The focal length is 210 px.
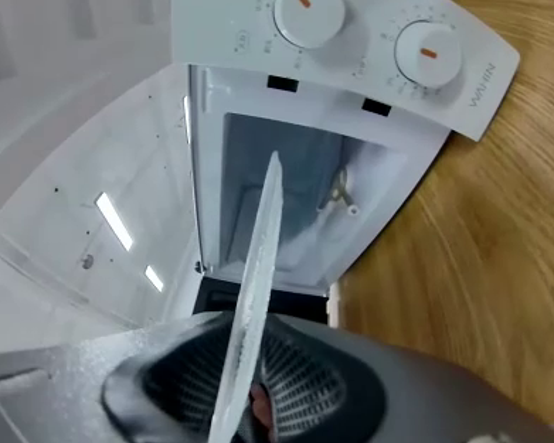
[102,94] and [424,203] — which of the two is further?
[102,94]

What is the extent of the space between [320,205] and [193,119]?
0.318 metres

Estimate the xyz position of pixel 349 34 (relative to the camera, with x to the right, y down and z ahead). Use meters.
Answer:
(0.041, -0.095, 0.086)

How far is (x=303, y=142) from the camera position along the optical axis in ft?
1.394

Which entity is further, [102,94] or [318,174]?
[102,94]

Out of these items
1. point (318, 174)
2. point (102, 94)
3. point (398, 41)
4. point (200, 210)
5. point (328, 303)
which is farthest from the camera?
point (102, 94)

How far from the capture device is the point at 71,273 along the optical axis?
82.20 inches

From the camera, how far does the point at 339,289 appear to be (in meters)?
0.358

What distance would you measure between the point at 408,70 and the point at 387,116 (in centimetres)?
5.2

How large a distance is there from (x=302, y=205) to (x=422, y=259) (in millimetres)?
326

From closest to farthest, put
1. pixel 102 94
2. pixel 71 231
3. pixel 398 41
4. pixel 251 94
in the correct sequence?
pixel 398 41 → pixel 251 94 → pixel 102 94 → pixel 71 231

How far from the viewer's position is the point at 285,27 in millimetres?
84

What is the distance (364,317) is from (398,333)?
2.77 inches

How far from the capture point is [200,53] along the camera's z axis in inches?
3.95

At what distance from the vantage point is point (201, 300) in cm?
32.7

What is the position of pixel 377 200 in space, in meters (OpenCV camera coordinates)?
(0.108, -0.022, 0.220)

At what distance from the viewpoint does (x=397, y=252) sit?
23.6cm

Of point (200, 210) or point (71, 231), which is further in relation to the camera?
point (71, 231)

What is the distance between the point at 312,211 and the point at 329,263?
16.6cm

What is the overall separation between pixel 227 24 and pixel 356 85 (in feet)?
0.277

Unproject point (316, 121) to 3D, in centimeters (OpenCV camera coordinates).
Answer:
(3.3, -7.8, 15.7)

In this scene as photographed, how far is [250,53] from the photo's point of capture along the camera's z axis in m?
0.101

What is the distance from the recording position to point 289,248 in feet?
1.399
